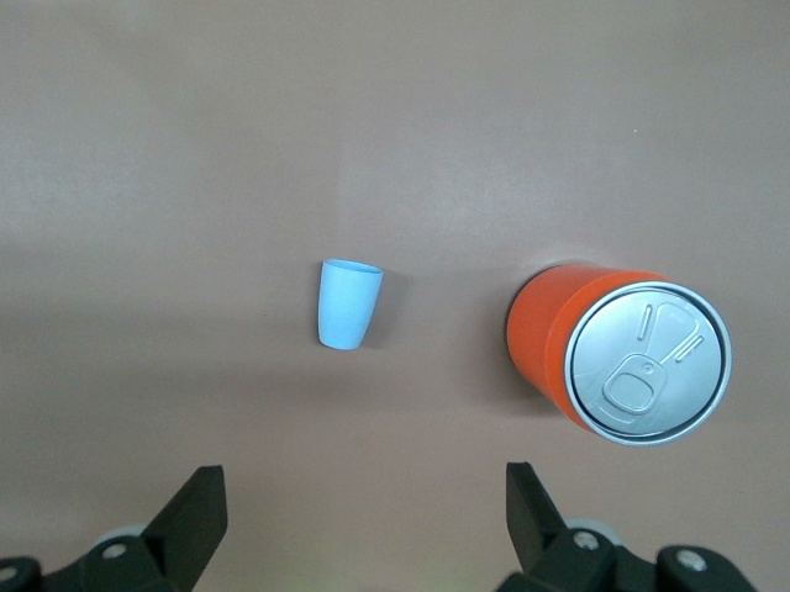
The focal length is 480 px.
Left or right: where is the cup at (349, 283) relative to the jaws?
Left, I think.
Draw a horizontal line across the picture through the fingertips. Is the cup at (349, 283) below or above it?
In the picture, the cup at (349, 283) is above the fingertips.
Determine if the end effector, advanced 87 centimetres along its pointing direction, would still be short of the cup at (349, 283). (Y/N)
N
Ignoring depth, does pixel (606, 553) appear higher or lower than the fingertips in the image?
In the image, pixel (606, 553) appears lower than the fingertips.
